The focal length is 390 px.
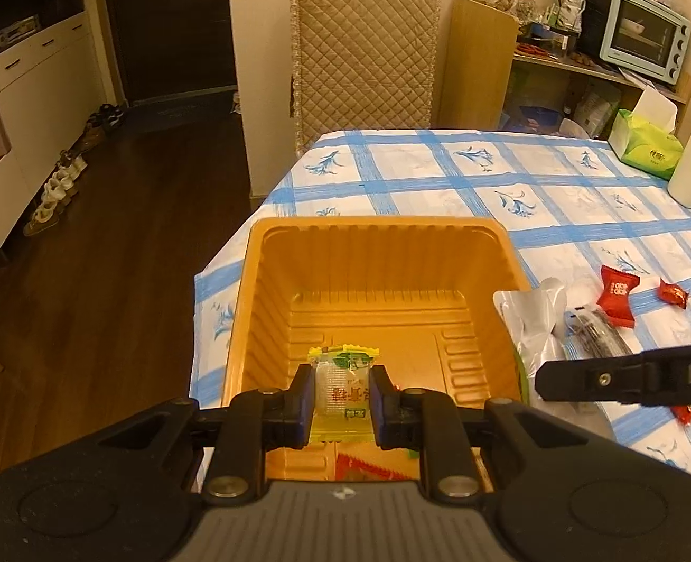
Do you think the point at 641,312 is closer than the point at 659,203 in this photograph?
Yes

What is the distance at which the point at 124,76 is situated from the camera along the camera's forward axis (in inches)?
93.59

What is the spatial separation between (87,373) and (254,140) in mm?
1027

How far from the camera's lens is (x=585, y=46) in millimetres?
988

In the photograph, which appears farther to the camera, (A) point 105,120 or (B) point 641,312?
(A) point 105,120

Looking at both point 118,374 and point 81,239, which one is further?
point 81,239

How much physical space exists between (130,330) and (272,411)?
1326mm

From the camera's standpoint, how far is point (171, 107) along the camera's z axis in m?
2.459

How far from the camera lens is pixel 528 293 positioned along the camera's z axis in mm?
198

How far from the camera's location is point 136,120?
233.5 cm

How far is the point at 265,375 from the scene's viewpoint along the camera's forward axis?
0.257 m

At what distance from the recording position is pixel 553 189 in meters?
0.492

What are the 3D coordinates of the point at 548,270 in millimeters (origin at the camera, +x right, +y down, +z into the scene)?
(217, -10, 382)

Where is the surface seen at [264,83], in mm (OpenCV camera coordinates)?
(-277, -679, 1217)

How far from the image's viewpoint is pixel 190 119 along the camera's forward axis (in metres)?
2.283

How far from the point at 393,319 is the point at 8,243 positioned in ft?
6.980

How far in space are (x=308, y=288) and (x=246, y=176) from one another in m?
1.588
